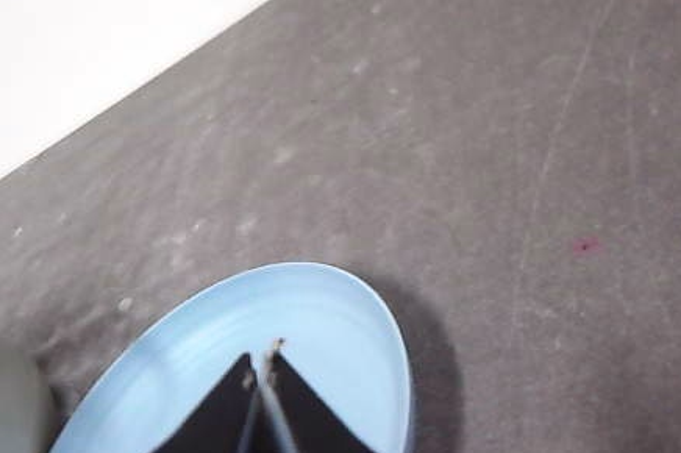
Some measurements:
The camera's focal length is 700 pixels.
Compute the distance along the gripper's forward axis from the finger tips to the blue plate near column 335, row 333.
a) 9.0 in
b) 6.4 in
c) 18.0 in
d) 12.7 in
b
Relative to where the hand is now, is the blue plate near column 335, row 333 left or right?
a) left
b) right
b
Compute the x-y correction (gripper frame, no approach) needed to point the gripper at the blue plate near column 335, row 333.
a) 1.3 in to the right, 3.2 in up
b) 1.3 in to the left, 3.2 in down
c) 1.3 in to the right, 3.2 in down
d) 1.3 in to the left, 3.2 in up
c
